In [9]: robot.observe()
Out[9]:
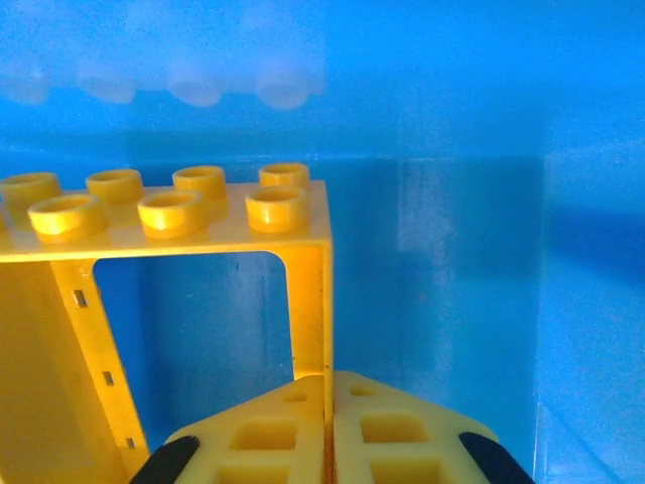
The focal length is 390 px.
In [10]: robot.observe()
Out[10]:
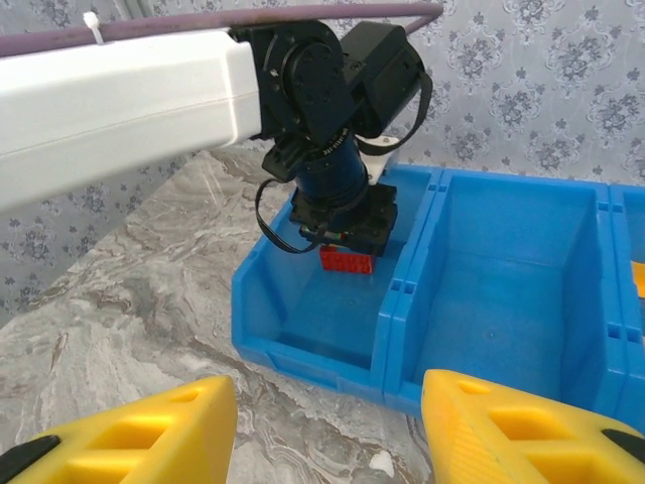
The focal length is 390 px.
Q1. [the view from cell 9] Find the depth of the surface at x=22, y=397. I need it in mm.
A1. 82 mm

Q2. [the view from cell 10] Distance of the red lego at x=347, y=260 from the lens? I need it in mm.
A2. 474 mm

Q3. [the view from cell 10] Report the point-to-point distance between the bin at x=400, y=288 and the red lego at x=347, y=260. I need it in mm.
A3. 157 mm

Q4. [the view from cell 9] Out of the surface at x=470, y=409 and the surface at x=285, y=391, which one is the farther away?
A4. the surface at x=470, y=409

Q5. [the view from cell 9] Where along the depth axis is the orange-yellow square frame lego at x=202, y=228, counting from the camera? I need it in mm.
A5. 64 mm

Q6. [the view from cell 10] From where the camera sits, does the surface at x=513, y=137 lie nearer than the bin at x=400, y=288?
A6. no

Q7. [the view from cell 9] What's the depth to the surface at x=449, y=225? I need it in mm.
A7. 115 mm

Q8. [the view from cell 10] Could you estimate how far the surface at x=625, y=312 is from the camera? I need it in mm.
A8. 271 mm

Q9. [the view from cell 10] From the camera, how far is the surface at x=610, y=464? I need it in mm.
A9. 55 mm

